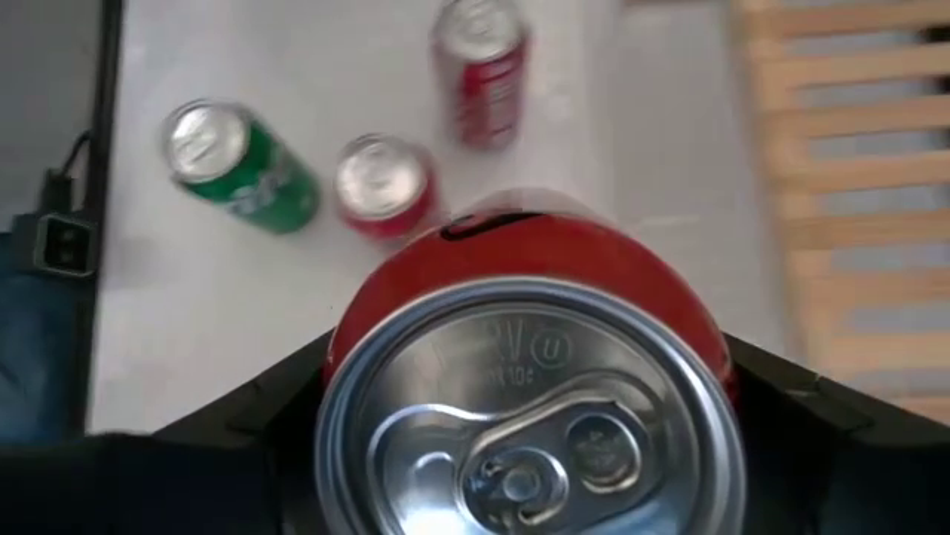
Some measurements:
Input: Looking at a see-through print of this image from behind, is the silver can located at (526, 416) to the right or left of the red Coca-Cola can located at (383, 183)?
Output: left
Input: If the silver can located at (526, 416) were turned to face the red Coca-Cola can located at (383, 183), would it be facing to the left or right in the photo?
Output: left
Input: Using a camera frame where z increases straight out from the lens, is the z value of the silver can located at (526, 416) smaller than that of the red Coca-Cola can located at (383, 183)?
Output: yes
